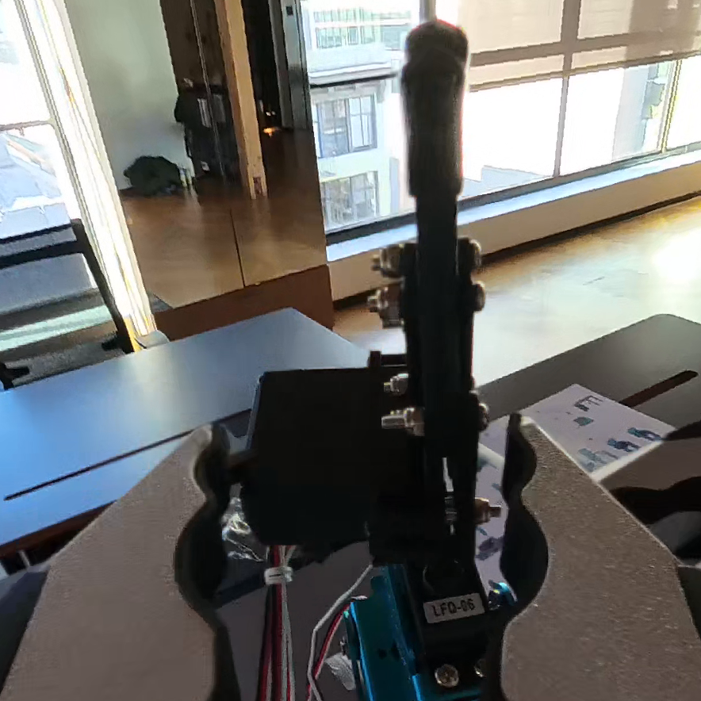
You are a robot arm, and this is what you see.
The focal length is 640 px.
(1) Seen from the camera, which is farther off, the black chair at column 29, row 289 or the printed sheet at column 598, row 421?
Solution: The black chair.
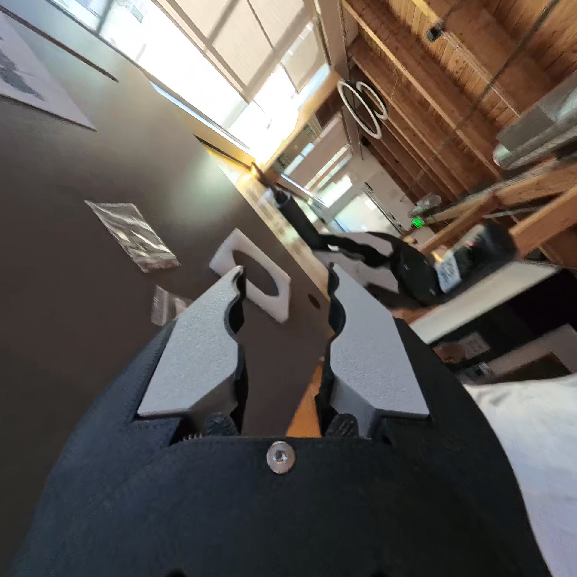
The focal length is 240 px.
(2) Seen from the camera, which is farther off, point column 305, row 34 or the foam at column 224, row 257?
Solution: Point column 305, row 34.
